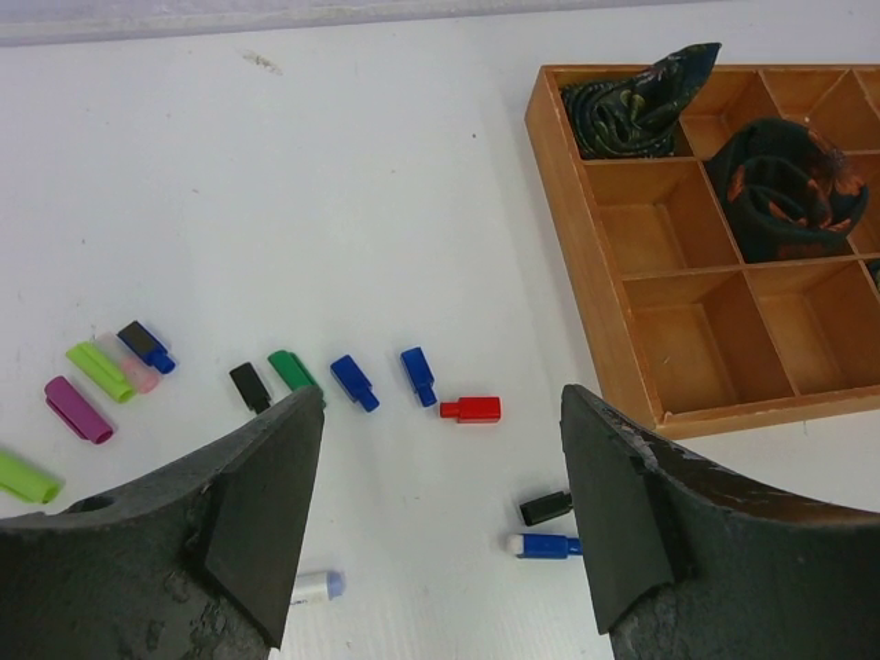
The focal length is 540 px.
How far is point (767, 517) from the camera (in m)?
0.061
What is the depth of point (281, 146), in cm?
37.2
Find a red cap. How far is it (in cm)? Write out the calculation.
Pixel: (472, 409)
Edges: (440, 409), (501, 409)
Size in pixels = 501 - 440 = 61 px
Actual size ~ 3.4 cm
Distance from the camera = focal length * actual size / size in pixels = 540 * 3.4 / 61 = 30.1 cm
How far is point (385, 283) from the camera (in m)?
0.338
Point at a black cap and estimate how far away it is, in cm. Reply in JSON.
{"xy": [554, 505], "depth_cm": 28.3}
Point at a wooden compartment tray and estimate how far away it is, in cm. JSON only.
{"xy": [710, 343], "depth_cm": 34.7}
